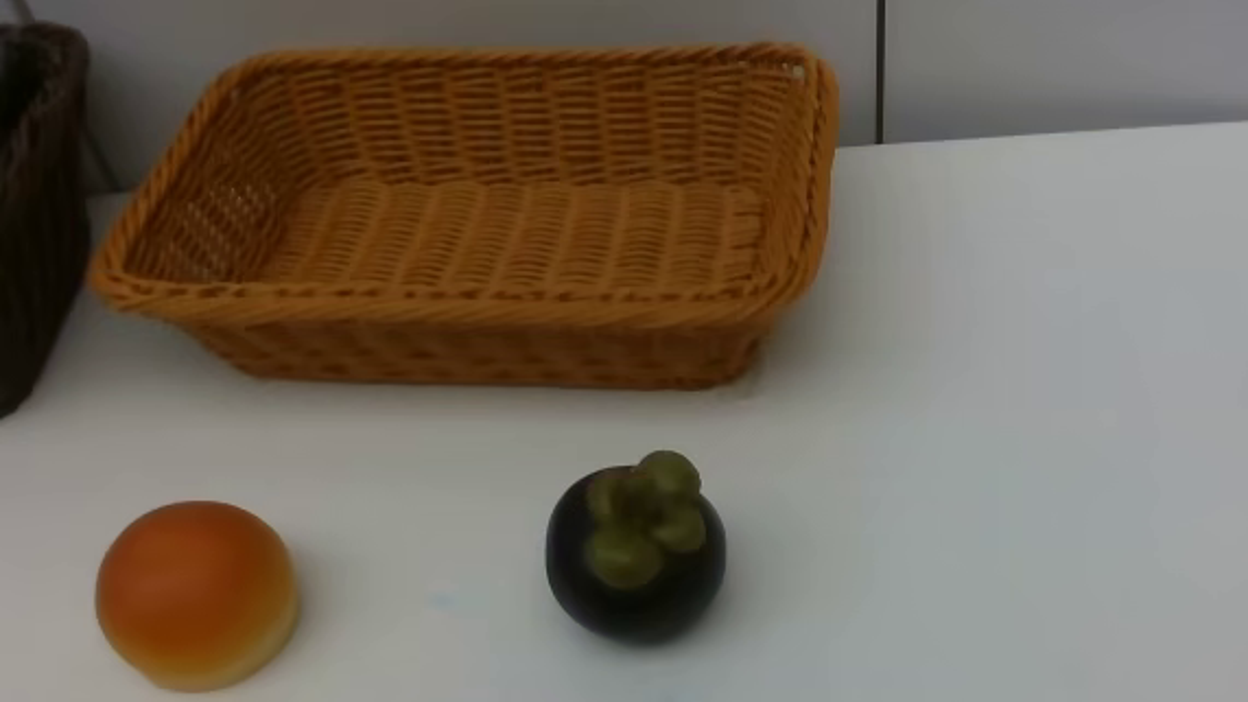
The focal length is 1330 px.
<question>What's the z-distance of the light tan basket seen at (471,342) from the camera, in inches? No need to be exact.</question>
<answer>21 in</answer>
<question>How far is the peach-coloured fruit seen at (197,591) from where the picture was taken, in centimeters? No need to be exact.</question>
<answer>45 cm</answer>
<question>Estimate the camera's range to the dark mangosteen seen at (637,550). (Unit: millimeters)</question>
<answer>435 mm</answer>
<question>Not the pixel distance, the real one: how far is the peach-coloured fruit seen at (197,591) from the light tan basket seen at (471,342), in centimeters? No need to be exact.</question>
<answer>15 cm</answer>
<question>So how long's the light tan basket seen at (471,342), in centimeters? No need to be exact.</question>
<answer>30 cm</answer>
